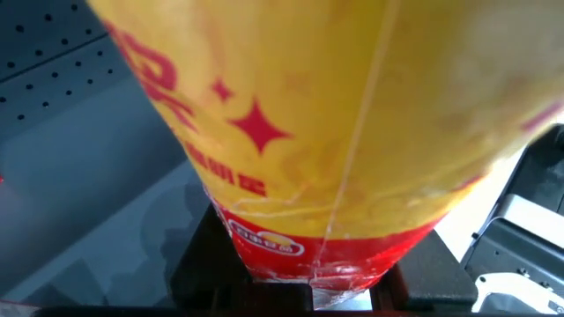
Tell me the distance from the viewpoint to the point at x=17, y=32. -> Looks like 25.1 cm.
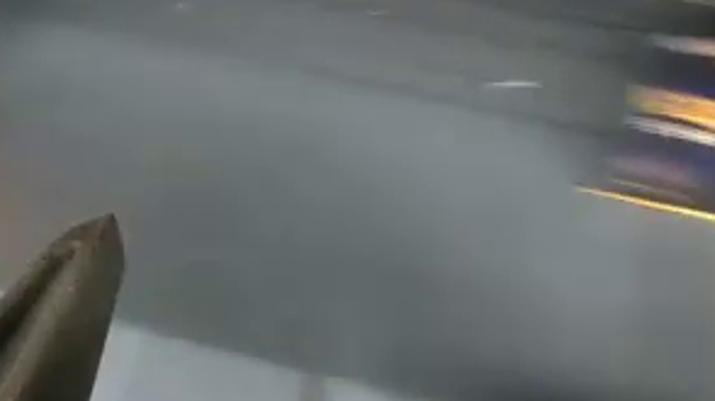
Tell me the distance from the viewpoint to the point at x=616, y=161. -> Looks like 37.8 cm.
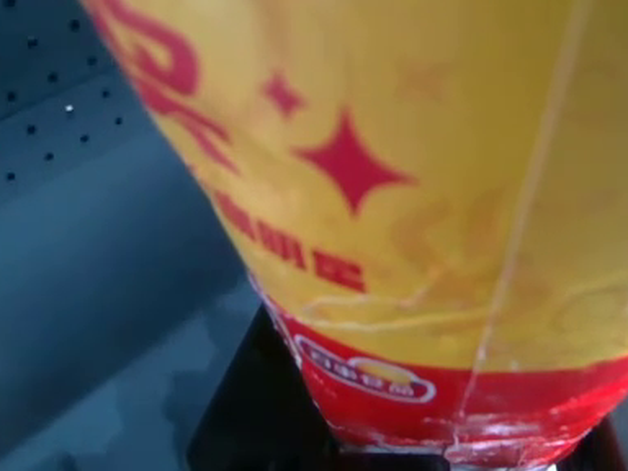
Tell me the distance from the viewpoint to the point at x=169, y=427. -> Looks like 27.7 cm.
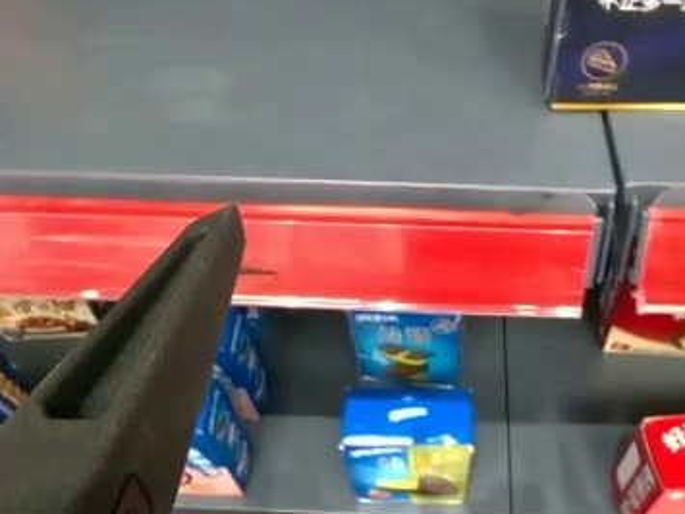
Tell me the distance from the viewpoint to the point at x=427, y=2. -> Looks like 29.7 cm.
